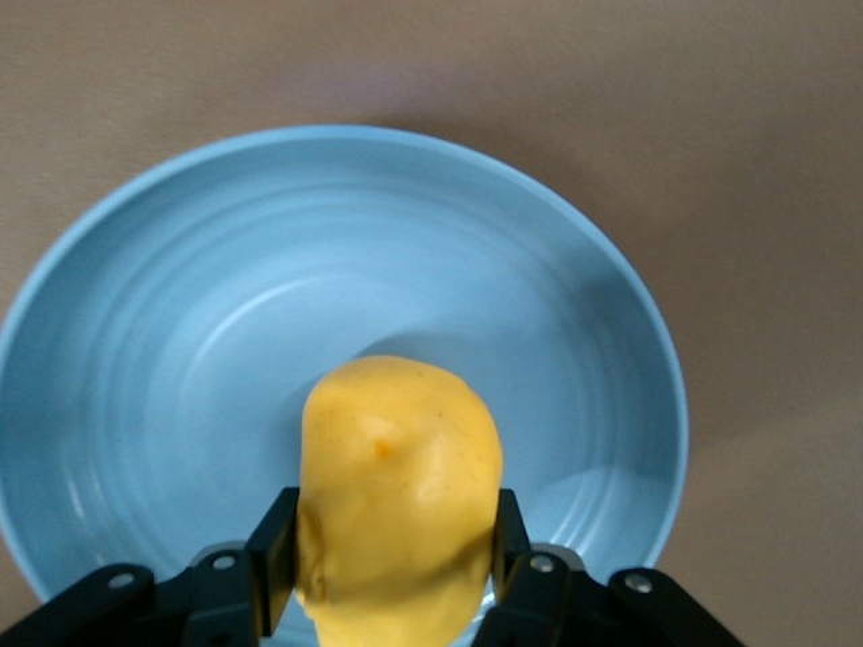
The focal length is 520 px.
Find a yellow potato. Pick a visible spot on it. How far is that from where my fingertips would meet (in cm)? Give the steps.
Where the fingertips would meet: pixel (400, 515), depth ≈ 16.4 cm
Yellow potato: pixel (402, 457), depth ≈ 12.7 cm
Forward = object depth − fingertip depth = 12.7 − 16.4 = -3.7 cm
Right of the fingertips ≈ 0.3 cm
Down from the fingertips ≈ -2.7 cm
Total distance = √(forward² + right² + down²) = √((-3.7)² + 0.3² + (-2.7)²) = 4.6 cm
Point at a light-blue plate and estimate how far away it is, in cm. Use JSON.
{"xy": [171, 333], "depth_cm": 15.6}
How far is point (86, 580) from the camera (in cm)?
10.7
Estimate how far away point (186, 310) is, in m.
0.15
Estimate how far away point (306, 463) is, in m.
0.14
